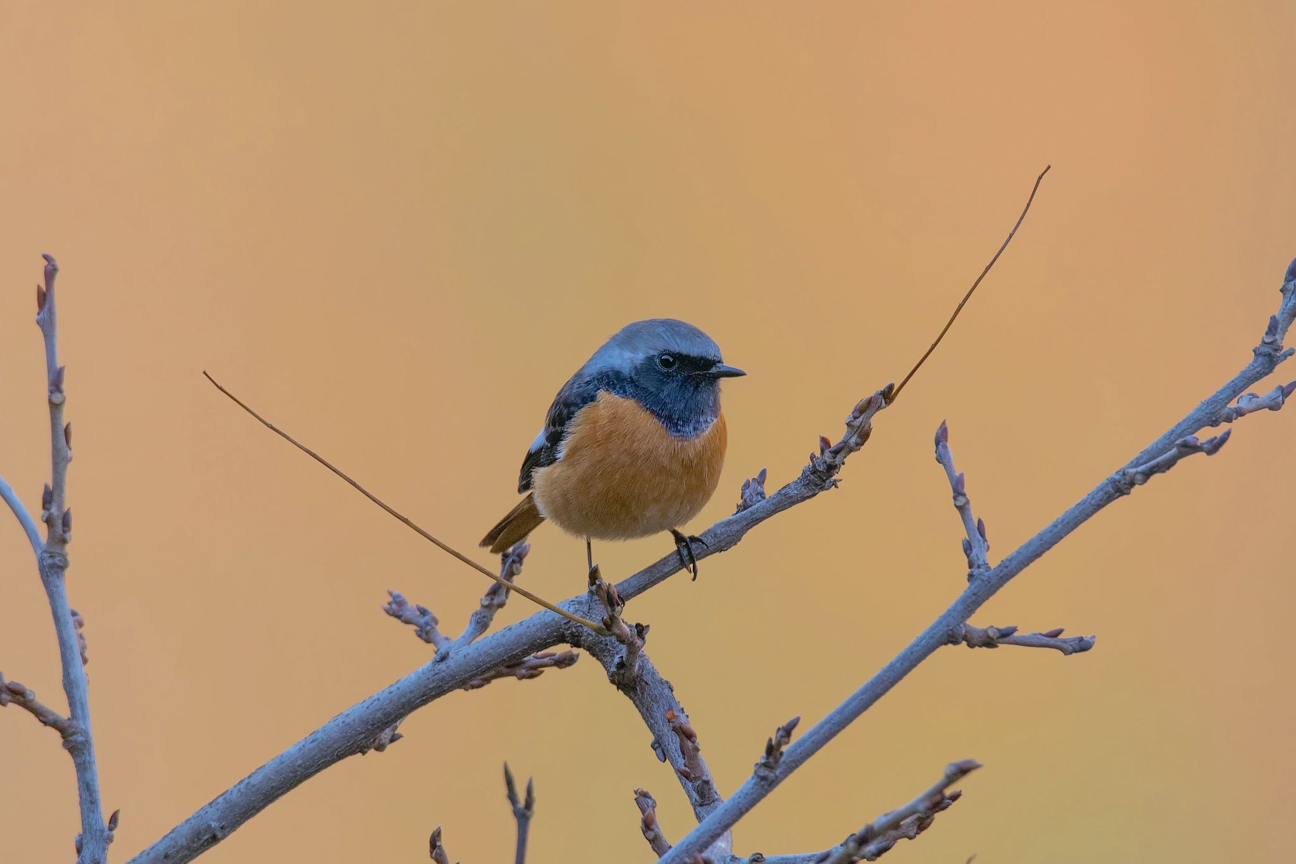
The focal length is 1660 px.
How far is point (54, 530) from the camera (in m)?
0.411
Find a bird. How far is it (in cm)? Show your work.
Pixel: (629, 443)
Edges: (499, 552), (712, 340)
Size in the image = √((712 − 499)² + (552 − 340)²) = 301 px
Actual size ≈ 9.8 cm
Depth = focal length × actual size ÷ size in the image = 1660 × 9.8 ÷ 301 = 54.0 cm
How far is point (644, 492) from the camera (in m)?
0.531
